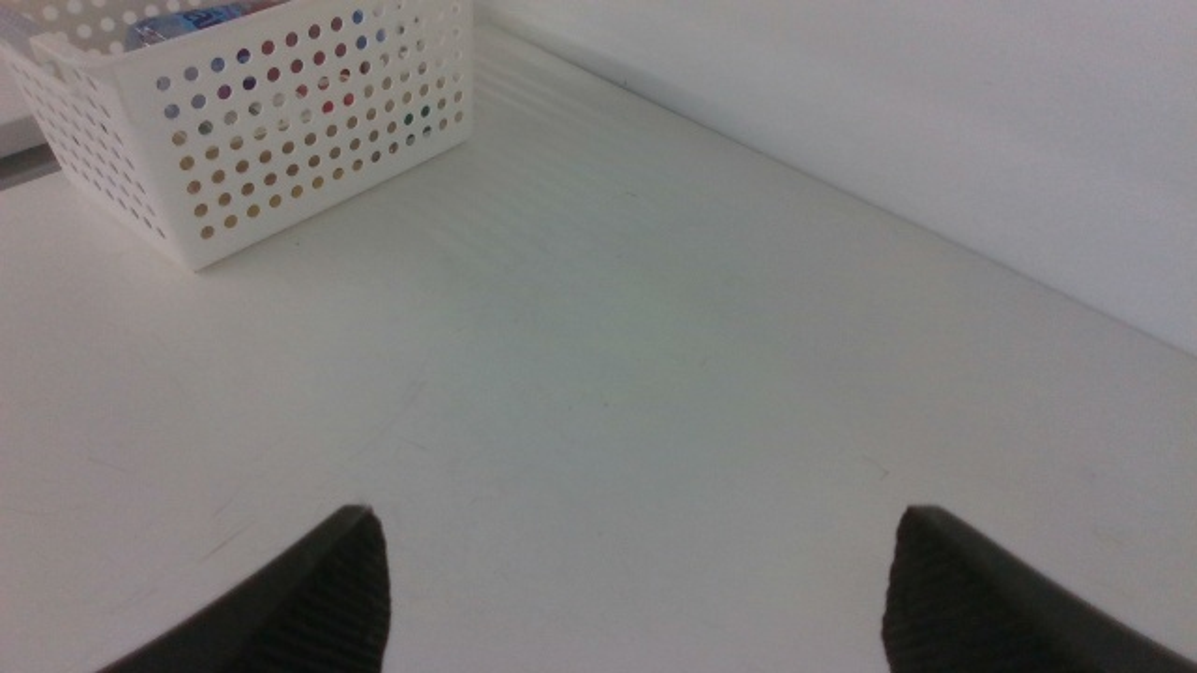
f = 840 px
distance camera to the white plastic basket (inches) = 19
